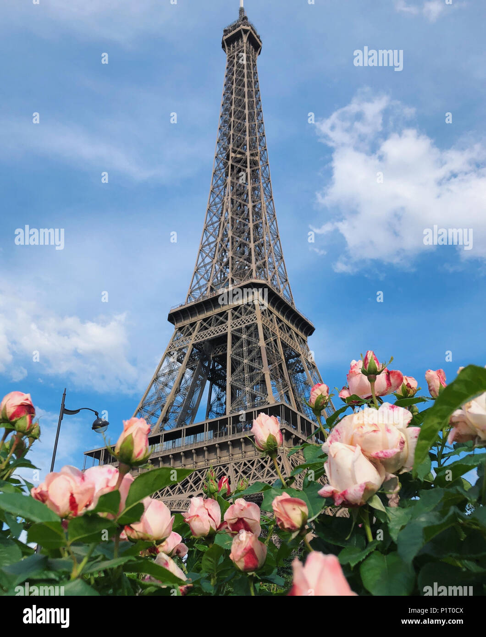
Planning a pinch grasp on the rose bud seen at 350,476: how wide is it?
0.058 meters
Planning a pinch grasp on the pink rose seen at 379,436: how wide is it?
0.074 meters
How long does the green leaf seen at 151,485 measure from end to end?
0.073 meters
